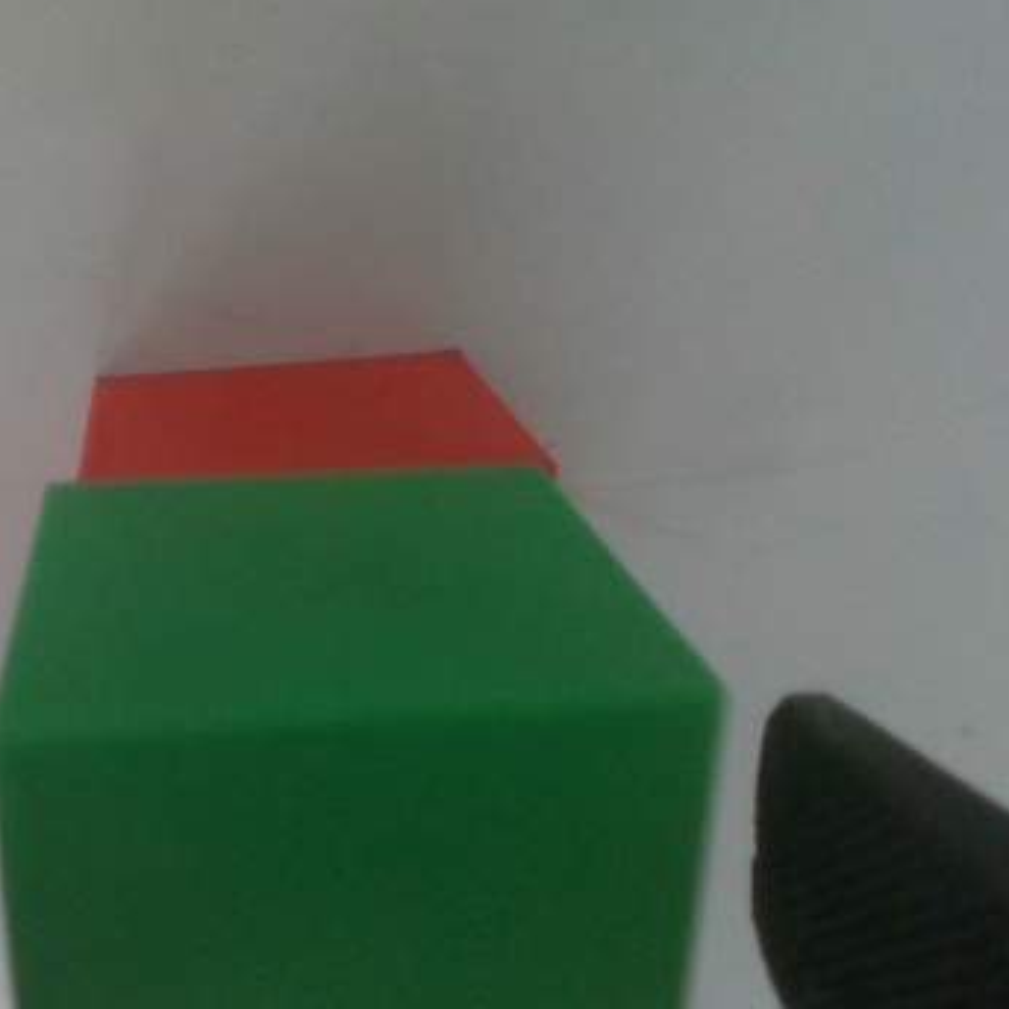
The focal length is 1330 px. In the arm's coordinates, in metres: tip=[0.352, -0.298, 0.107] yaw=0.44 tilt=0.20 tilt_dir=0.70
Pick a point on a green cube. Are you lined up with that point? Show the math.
Green cube: at (351, 731)
Going straight down, the gripper lands at: (266, 570)
Offset right in the picture ~ -0.007 m (measured in the arm's xy plane; from this camera angle, the point appears right of the landing spot)
Offset up in the picture ~ 0.027 m (measured in the arm's xy plane; from this camera angle, the point appears below the landing spot)
Picture right, in the arm's axes = (cos(yaw), sin(yaw)) = (cos(0.44), sin(0.44)) = (0.905, 0.426)
Picture up, in the arm's axes = (-sin(yaw), cos(yaw)) = (-0.426, 0.905)
Move = offset right * picture right + offset up * picture up = -0.007 * (0.905, 0.426) + 0.027 * (-0.426, 0.905) = (-0.018, 0.021) m
Goal = tip + move = (0.352, -0.298) + (-0.018, 0.021) = (0.334, -0.277) m
Length of the move = sqrt((-0.018)**2 + 0.021**2) = 0.028 m
Lined up (within 0.02 m)? 0.028 >= 0.02, so no
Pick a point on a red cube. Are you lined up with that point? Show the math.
Red cube: at (304, 416)
Going straight down, the gripper lands at: (266, 570)
Offset right in the picture ~ 0.003 m
Offset up in the picture ~ 0.026 m
Picture right, in the arm's axes = (cos(yaw), sin(yaw)) = (cos(0.44), sin(0.44)) = (0.905, 0.426)
Picture up, in the arm's axes = (-sin(yaw), cos(yaw)) = (-0.426, 0.905)
Move = offset right * picture right + offset up * picture up = 0.003 * (0.905, 0.426) + 0.026 * (-0.426, 0.905) = (-0.008, 0.025) m
Goal = tip + move = (0.352, -0.298) + (-0.008, 0.025) = (0.344, -0.273) m
Length of the move = sqrt((-0.008)**2 + 0.025**2) = 0.026 m
Lined up (within 0.02 m)? 0.026 >= 0.02, so no
